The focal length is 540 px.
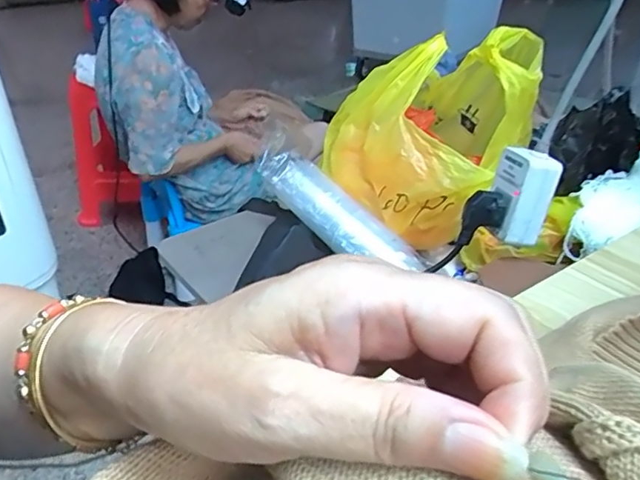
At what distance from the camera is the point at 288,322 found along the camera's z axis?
14.6cm

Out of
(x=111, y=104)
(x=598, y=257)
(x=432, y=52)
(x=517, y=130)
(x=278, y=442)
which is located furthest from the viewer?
(x=111, y=104)

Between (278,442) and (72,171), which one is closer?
(278,442)

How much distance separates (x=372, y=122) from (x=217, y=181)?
0.716 metres

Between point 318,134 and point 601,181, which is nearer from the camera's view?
point 601,181

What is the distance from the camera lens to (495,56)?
56.7cm

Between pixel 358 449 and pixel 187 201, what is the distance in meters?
1.289

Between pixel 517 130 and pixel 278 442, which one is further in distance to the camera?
pixel 517 130

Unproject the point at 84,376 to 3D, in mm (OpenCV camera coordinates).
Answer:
(-81, 47, 187)

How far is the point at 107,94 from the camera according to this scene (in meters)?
1.180

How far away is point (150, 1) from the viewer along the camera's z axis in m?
1.177

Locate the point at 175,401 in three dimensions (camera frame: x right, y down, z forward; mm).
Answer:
(-40, 45, 152)

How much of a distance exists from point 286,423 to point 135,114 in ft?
3.704

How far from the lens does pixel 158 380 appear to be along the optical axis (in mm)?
156

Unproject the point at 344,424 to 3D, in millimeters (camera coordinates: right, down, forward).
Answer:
(6, 46, 136)

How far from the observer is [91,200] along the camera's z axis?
5.951ft

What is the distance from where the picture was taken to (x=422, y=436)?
0.135m

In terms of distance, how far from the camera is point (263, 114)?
148.3cm

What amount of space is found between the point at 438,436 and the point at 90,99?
1734 millimetres

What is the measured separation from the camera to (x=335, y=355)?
14.8 cm

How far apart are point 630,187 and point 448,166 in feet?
0.648

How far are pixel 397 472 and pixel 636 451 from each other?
0.072m

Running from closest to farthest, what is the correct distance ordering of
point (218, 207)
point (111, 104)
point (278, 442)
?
point (278, 442)
point (111, 104)
point (218, 207)
